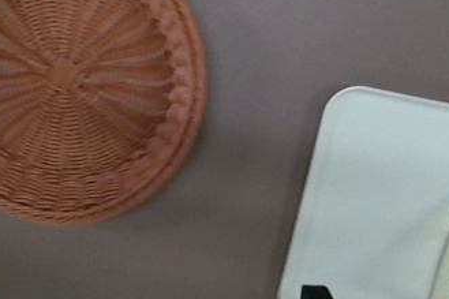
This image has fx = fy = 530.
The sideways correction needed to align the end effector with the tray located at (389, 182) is 0.225 m to the right.
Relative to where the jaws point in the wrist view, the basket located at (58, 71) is 0.038 m up.
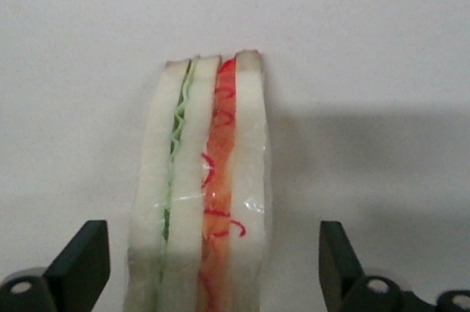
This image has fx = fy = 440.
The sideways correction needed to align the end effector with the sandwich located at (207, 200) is 0.002 m to the left.
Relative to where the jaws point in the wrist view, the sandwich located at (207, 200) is 0.018 m up.
